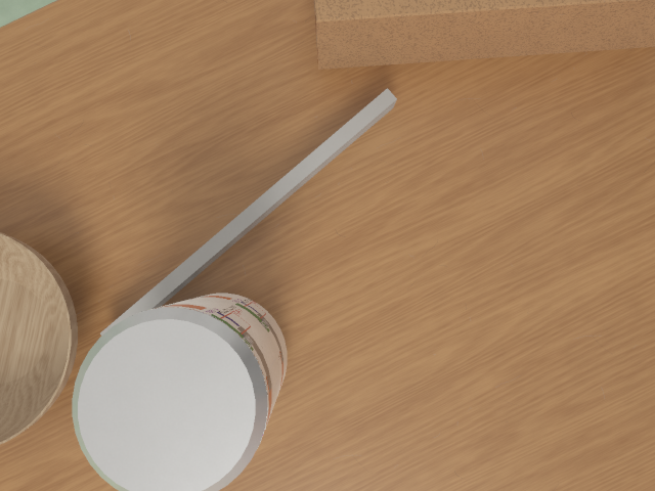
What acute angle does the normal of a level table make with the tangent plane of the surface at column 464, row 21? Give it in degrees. 0 deg
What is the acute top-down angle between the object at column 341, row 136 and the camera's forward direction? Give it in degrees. 47 deg
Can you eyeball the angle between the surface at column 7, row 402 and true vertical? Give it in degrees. 58 deg
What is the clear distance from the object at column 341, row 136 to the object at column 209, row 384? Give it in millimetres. 9 millimeters
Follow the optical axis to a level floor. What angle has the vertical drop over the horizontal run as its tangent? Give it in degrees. 88 deg
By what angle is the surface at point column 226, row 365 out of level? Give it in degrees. 0 deg
